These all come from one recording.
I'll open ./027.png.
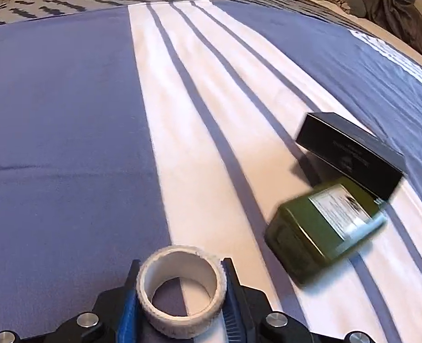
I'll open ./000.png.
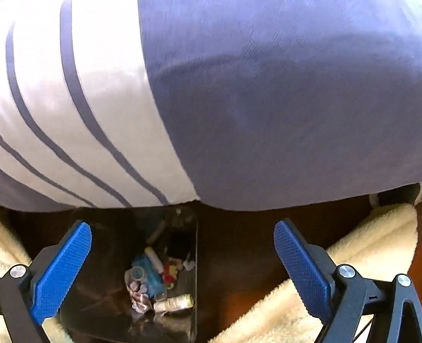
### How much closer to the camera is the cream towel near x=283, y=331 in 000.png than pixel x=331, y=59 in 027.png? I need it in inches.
5.9 inches

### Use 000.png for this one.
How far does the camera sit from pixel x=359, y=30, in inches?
About 4.0 inches

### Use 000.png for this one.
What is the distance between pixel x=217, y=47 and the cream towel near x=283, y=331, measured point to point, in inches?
About 12.3 inches

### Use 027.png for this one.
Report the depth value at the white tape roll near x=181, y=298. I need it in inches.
About 4.5 inches

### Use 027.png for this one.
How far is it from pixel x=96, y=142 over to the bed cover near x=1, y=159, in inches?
About 2.8 inches

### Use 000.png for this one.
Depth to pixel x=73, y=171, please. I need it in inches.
About 7.8 inches

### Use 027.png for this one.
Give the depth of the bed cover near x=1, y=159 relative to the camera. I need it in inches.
About 6.2 inches

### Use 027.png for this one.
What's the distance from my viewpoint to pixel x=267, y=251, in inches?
About 5.4 inches

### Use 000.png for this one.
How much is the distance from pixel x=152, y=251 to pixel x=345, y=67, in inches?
About 19.2 inches

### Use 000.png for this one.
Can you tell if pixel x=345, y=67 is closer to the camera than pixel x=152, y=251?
Yes

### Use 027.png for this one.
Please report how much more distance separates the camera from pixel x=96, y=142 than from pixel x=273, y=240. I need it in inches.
About 1.8 inches

